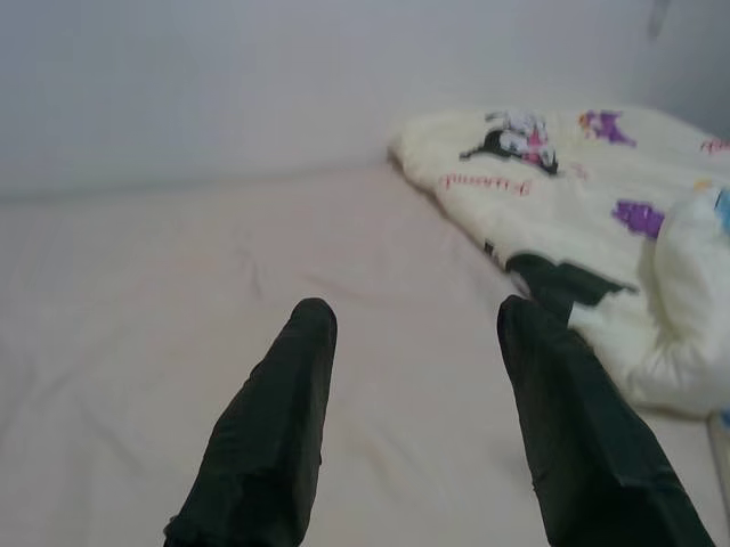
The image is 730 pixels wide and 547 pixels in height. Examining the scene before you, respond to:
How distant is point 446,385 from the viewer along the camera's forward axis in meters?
0.495

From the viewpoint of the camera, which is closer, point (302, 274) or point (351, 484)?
point (351, 484)

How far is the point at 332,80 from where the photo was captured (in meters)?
0.842

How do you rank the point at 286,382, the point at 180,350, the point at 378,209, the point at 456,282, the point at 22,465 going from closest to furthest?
the point at 286,382 < the point at 22,465 < the point at 180,350 < the point at 456,282 < the point at 378,209

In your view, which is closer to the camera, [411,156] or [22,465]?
[22,465]

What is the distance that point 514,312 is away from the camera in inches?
3.78

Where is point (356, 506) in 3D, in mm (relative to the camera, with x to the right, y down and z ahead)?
(-11, 198, 392)

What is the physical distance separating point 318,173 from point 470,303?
446mm

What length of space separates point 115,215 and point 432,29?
65.1 centimetres

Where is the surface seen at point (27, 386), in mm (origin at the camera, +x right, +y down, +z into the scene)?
(-348, 116, 470)

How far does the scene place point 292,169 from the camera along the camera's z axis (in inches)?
35.59

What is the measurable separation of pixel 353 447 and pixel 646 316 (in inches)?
13.86

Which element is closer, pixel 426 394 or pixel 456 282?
pixel 426 394

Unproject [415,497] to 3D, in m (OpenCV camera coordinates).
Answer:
(0.040, 0.194, 0.400)

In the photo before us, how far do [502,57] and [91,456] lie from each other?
928 mm

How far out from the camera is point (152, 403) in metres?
0.463

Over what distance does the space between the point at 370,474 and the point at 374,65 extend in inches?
28.02

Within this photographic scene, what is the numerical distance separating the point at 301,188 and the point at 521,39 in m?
0.523

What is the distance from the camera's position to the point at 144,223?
76.1 centimetres

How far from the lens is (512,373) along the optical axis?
0.100 metres

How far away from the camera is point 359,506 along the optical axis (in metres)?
0.392

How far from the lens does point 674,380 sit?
0.433m

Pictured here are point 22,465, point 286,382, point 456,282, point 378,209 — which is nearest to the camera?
point 286,382
